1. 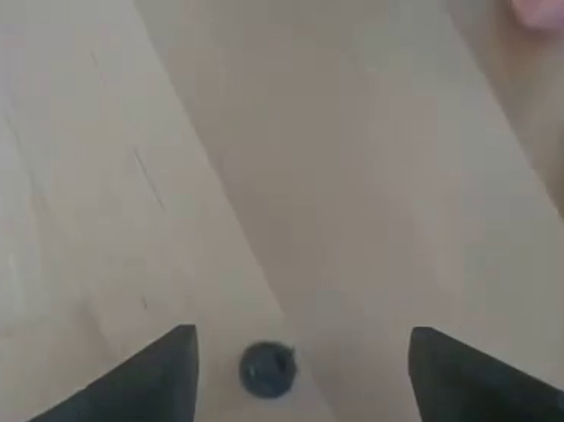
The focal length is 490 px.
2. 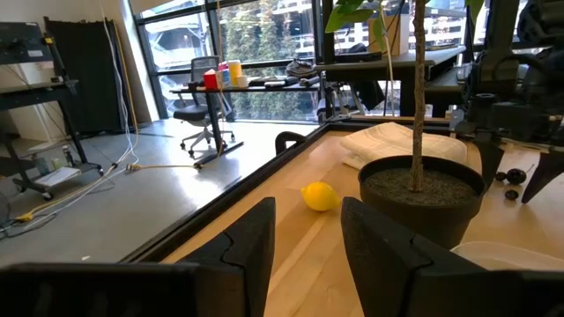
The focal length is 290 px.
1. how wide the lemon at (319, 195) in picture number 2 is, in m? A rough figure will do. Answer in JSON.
{"estimate_m": 0.05}
